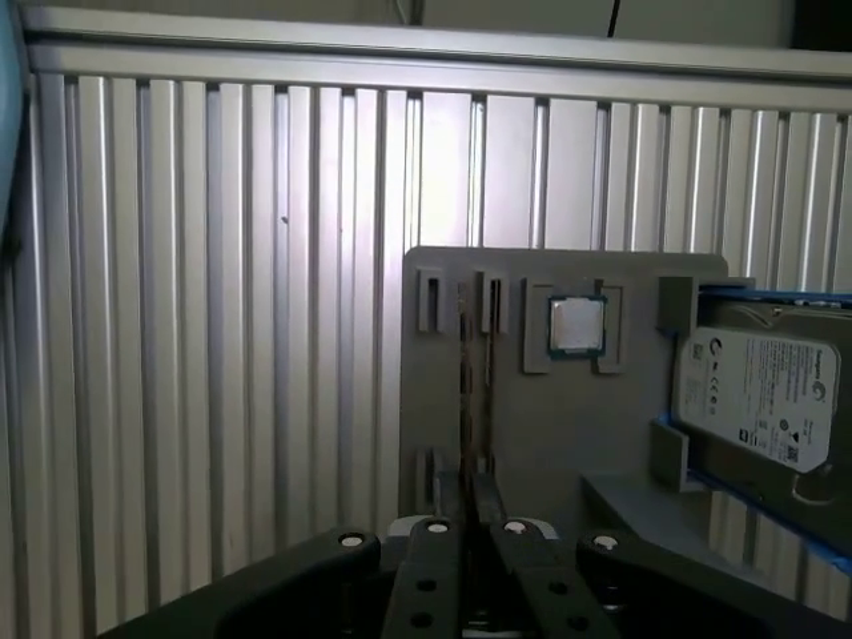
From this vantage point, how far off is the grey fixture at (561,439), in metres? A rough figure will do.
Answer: The depth is 0.33 m.
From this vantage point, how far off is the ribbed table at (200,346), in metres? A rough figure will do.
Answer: The depth is 0.32 m.
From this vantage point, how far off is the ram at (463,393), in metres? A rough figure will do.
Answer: The depth is 0.32 m.
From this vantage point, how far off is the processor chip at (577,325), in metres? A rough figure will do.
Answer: The depth is 0.31 m.
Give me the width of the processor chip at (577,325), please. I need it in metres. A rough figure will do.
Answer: Around 0.03 m, I'd say.
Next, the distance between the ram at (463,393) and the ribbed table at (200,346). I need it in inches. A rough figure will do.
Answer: Roughly 6 in.
